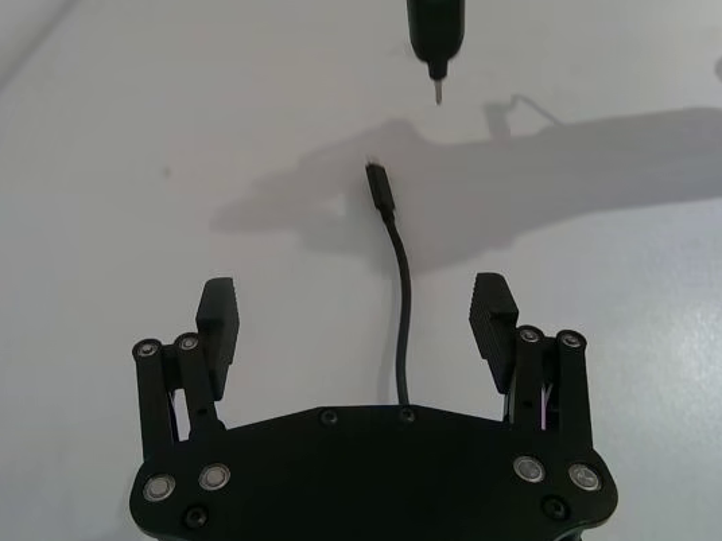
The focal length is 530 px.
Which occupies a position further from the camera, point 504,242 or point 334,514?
point 504,242

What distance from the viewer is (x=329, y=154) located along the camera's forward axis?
1.141ft

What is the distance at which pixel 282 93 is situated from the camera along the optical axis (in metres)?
0.38

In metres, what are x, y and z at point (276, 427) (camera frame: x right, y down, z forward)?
(-0.018, 0.034, 0.115)

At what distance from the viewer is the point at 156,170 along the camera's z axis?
1.165 ft

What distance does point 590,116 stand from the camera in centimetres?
34.4

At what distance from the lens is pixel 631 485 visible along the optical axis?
23.7cm

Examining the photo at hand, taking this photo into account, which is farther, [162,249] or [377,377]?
[162,249]

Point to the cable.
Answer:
[404,300]

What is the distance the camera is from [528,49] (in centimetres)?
37.9

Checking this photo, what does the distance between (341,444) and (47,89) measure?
0.43m

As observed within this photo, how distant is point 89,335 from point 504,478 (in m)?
0.27

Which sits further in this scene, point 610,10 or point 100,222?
point 610,10

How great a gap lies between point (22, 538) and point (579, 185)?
0.35m

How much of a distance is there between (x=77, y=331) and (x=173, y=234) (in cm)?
7.9

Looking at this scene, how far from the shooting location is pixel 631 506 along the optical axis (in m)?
0.23

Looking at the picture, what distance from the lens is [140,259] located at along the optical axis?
32.0 centimetres

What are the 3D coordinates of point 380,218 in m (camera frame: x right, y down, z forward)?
(0.011, -0.031, 0.319)
